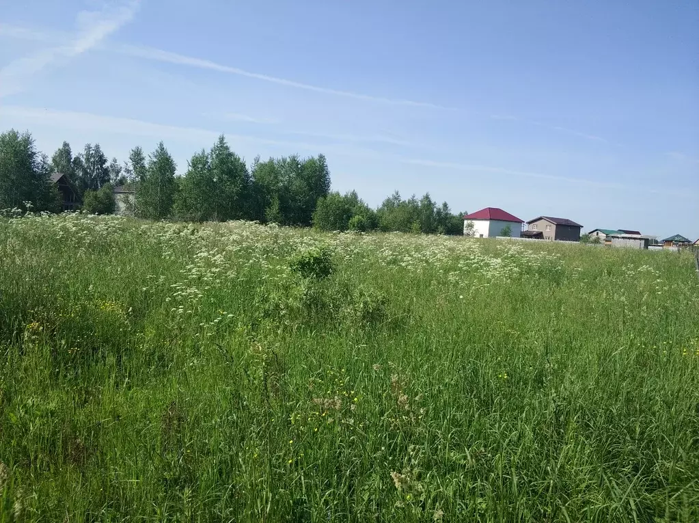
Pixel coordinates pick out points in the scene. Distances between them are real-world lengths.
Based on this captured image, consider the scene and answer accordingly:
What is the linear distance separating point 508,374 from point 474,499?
5.54 feet

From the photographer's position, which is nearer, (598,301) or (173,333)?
(173,333)

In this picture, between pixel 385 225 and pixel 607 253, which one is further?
pixel 385 225

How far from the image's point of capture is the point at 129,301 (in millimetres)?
5543

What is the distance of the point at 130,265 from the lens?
7.07 metres

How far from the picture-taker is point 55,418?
285cm

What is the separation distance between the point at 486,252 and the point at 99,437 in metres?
15.1

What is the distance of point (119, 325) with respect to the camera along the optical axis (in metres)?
4.67

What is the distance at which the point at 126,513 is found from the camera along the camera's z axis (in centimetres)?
216

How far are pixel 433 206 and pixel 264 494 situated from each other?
7028 centimetres

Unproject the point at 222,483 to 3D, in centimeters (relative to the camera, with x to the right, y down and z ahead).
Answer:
(-72, 126, 233)

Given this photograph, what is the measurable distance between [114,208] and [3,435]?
61.6m

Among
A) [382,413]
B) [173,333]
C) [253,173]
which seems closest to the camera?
[382,413]

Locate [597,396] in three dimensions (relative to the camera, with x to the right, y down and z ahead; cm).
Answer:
(195, 106, 322)

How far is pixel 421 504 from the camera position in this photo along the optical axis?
7.22ft

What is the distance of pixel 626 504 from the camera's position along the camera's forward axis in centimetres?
233

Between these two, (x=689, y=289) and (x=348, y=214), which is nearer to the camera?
(x=689, y=289)

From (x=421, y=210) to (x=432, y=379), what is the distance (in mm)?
65626

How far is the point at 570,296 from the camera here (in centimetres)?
739

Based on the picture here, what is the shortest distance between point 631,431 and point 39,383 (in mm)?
4566

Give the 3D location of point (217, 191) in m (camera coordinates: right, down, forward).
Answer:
(-15.37, -8.12, 47.75)

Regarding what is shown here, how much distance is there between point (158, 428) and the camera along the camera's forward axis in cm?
274

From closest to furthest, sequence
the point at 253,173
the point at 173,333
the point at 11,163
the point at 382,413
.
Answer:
the point at 382,413
the point at 173,333
the point at 11,163
the point at 253,173
